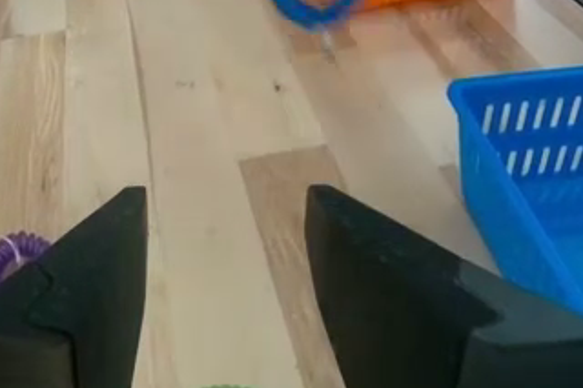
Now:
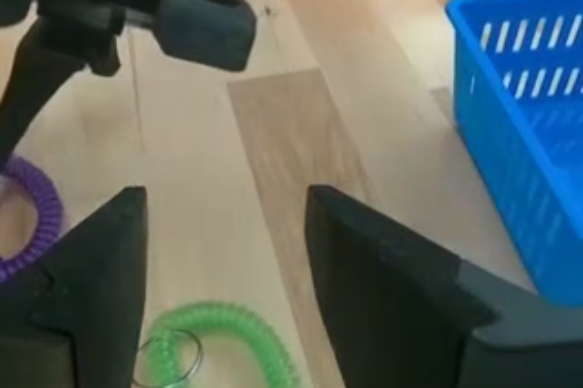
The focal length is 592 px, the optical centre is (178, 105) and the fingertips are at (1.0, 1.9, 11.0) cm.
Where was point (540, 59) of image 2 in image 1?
[543, 138]
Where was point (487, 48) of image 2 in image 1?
[490, 129]
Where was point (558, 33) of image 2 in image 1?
[559, 114]
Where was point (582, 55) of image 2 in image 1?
out of view
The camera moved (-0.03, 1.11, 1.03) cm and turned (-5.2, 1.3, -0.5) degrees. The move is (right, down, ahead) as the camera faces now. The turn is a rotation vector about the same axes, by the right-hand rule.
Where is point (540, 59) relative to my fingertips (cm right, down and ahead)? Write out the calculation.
Same point in image 1: (543, 138)
Lens distortion: small
Without the rotation = (543, 138) rotated by (5.2, -1.3, 0.5) degrees = (524, 87)
Shift in y = 87 - 59 = 28 px
Pixels from centre = 87 - 105 = -18 px
Depth = (focal length · move down - pixels from centre · move ahead) / shift = (592 · 1.11 - (-18) · 1.03) / 28 = (657.12 - (-18.54)) / 28 = 675.66 / 28 = 24.1 cm
Right of the camera ≈ 14.9 cm
Down from the camera ≈ -1.9 cm
From the fingertips = (right, down, depth) - fingertips = (14.9, -1.9, 24.1) - (1.0, 1.9, 11.0) = (13.9, -3.8, 13.1) cm
Between the fingers? no
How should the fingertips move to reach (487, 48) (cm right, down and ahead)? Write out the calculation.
Same point in image 1: (490, 129)
Lens distortion: small
Without the rotation = (490, 129) rotated by (5.2, -1.3, 0.5) degrees = (473, 78)
Shift in y = 78 - 48 = 30 px
Pixels from centre = 78 - 105 = -27 px
Depth = (focal length · move down - pixels from centre · move ahead) / shift = (592 · 1.11 - (-27) · 1.03) / 30 = (657.12 - (-27.81)) / 30 = 684.93 / 30 = 22.8 cm
Right of the camera = (x - centre x) · depth / focal length = (487 - 178) · 22.8 / 592 = 11.9 cm
Down from the camera = (y - centre y) · depth / focal length = (48 - 105) · 22.8 / 592 = -2.2 cm
From the fingertips = (right, down, depth) - fingertips = (11.9, -2.2, 22.8) - (1.0, 1.9, 11.0) = (10.9, -4.1, 11.8) cm
Between the fingers? no
